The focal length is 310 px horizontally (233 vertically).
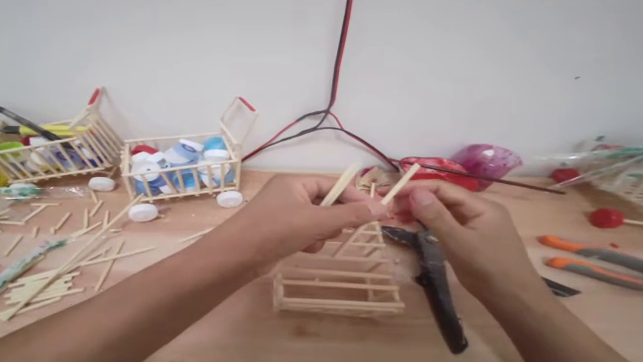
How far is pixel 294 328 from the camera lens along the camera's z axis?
29.0 cm

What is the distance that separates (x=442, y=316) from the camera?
0.313 metres

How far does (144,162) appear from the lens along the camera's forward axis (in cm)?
33.1

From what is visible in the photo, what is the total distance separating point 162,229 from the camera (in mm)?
347

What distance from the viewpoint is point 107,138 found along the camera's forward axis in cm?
35.6

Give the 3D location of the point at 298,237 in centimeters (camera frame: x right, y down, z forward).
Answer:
(-1.5, 4.6, 19.3)

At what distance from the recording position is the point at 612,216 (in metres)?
0.458

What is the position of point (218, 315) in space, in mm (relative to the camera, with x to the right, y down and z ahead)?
(-95, 162, 277)

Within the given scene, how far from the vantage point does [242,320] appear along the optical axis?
0.280 metres

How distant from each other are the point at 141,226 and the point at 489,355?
1.220ft

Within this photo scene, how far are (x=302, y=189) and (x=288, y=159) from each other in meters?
0.290

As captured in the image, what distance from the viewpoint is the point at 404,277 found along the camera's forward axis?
35.4 centimetres

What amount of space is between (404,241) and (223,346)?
0.772ft

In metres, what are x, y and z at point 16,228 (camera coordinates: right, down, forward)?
(-0.361, 0.076, 0.311)

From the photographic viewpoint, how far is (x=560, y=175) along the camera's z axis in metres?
0.550
